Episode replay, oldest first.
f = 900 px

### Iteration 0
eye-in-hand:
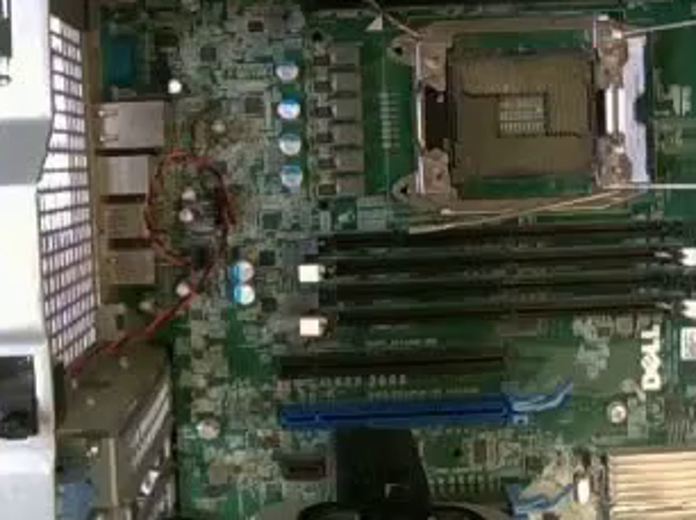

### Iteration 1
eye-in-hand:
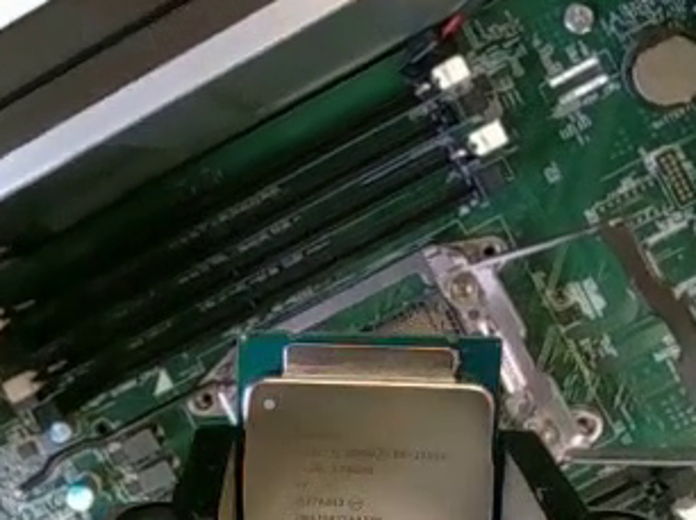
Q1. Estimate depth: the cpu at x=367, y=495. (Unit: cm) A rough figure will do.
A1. 14 cm

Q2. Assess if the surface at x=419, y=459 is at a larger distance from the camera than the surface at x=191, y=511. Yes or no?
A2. yes

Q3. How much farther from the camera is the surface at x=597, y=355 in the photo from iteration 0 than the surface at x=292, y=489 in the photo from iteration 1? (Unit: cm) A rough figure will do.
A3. 23 cm

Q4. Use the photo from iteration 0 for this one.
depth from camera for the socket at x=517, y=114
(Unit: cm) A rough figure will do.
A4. 36 cm

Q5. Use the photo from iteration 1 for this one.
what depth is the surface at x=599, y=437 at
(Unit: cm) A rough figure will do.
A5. 27 cm

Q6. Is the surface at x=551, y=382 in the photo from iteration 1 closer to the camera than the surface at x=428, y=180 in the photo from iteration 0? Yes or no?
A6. yes

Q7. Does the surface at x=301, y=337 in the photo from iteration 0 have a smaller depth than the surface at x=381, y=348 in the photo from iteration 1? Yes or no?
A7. no

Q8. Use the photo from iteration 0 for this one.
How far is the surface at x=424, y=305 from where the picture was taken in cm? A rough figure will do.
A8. 37 cm

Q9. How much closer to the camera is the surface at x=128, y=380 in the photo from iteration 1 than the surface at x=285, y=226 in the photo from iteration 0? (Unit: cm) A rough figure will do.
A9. 9 cm

